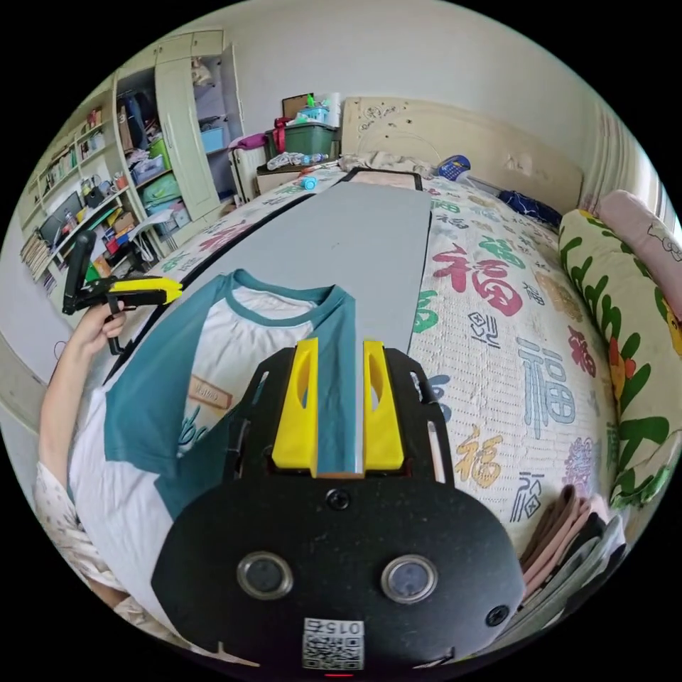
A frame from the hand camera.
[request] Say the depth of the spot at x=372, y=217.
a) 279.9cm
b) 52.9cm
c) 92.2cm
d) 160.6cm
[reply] b
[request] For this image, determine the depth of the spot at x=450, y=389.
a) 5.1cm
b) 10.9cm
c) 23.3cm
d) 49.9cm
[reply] c
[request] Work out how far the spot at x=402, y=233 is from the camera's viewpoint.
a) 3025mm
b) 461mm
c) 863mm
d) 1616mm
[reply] b
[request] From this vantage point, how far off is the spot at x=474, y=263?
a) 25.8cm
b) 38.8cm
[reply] b
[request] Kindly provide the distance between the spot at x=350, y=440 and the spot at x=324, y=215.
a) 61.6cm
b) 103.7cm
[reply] a
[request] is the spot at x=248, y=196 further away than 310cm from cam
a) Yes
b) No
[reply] b
